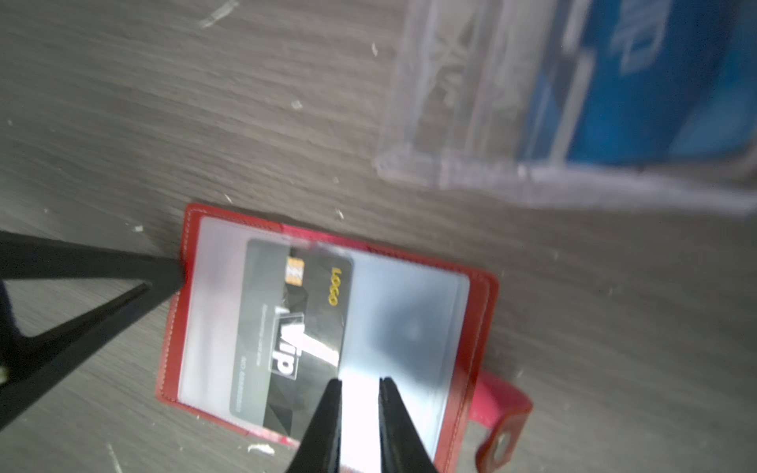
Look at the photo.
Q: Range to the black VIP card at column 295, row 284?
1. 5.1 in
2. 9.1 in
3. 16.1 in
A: 1
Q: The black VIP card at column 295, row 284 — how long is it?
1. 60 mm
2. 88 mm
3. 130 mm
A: 2
